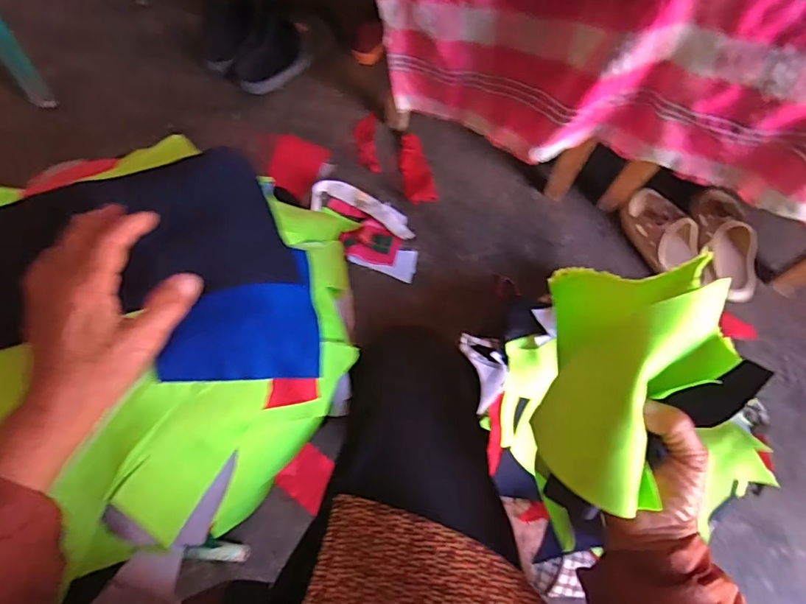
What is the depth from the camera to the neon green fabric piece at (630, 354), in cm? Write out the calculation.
Edges: (654, 275), (621, 517)
Real span parallel to the image plane ≈ 16.5 cm
Apparent span = √((654 − 621)² + (517 − 275)²) = 244 px
Focal length ≈ 510 px
Depth = focal length × real span / apparent span = 510 × 16.5 / 244 = 34.5 cm
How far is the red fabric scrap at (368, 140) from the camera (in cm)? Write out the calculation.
Edges: (369, 114), (373, 172)
Real span parallel to the image plane ≈ 11.9 cm
Apparent span = √((373 − 369)² + (172 − 114)²) = 58 px
Depth = focal length × real span / apparent span = 510 × 11.9 / 58 = 104.6 cm
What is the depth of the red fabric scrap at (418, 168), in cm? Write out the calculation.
Edges: (406, 133), (422, 202)
Real span parallel to the image plane ≈ 14.2 cm
Apparent span = √((422 − 406)² + (202 − 133)²) = 71 px
Depth = focal length × real span / apparent span = 510 × 14.2 / 71 = 102.0 cm
